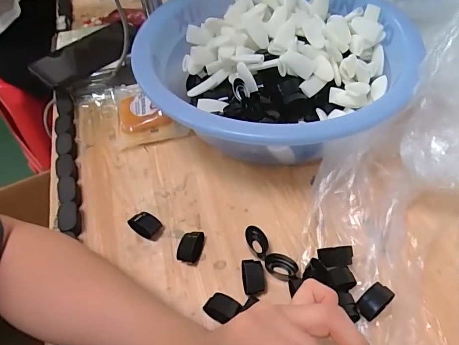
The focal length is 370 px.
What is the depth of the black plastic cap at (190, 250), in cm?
37.5
